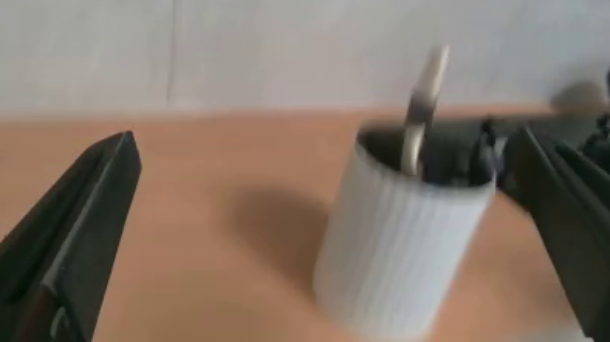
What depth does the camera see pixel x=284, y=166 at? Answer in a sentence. The distance from the camera to pixel x=284, y=166 is 798 millimetres.
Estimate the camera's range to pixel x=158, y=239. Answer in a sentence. The depth of pixel x=158, y=239 is 591 millimetres.
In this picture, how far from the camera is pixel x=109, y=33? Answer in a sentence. The camera sees pixel x=109, y=33 at a depth of 801 millimetres.
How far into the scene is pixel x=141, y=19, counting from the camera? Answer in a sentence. The photo places pixel x=141, y=19 at a depth of 809 millimetres.
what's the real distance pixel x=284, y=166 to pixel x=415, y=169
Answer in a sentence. As the crow flies, pixel x=284, y=166 to pixel x=415, y=169 is 340 millimetres.
